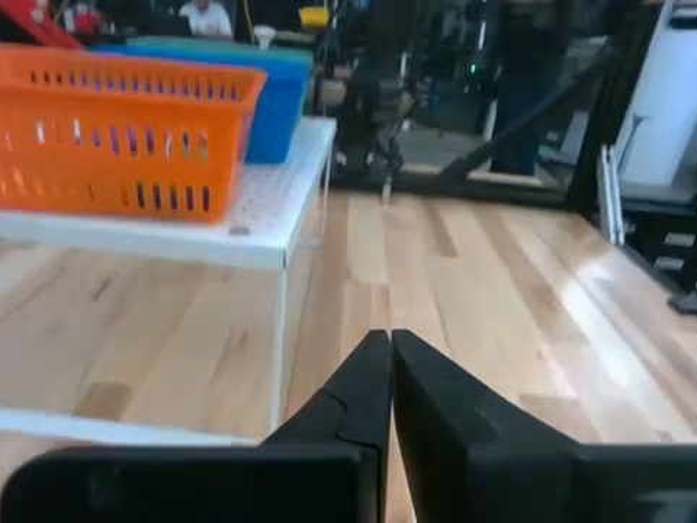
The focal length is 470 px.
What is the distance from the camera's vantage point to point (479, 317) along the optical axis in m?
0.435

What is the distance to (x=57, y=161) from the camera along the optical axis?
20.2cm

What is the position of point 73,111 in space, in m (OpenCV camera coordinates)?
(-0.110, -0.060, 0.188)

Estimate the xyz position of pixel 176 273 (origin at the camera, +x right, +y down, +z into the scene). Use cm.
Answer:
(-16.4, 1.2, 44.8)

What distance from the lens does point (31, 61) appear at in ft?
0.894

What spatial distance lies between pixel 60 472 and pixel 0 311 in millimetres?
418

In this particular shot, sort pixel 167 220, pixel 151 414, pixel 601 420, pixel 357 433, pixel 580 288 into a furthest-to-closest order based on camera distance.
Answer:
pixel 580 288, pixel 601 420, pixel 151 414, pixel 167 220, pixel 357 433

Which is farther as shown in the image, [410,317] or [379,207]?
[379,207]

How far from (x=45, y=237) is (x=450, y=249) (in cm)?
44.8

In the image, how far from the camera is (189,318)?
0.385 m

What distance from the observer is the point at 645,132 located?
3304mm

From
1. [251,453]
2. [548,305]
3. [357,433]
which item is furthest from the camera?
[548,305]

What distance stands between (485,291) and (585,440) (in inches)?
7.79

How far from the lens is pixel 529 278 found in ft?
1.708

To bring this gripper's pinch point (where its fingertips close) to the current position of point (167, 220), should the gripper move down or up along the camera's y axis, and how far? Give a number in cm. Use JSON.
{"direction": "up", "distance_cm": 3.9}

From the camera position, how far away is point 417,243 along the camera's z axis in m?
0.576

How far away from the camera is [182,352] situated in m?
0.346

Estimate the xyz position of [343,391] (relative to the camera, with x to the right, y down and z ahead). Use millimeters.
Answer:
(-1, 20, 73)

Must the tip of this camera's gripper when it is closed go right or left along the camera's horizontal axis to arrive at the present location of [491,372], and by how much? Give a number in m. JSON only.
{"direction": "right", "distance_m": 0.100}

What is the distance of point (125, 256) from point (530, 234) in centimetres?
50.7

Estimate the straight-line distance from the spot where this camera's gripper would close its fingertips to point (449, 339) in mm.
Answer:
302

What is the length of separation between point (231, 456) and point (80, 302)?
41.6 centimetres

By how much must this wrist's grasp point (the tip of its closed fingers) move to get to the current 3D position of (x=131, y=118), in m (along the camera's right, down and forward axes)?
(-0.098, -0.078, 0.080)

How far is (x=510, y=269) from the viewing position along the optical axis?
21.07 inches

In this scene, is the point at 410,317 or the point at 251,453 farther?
the point at 410,317

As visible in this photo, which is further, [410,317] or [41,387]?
[410,317]

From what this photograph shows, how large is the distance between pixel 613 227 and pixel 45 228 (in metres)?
0.687
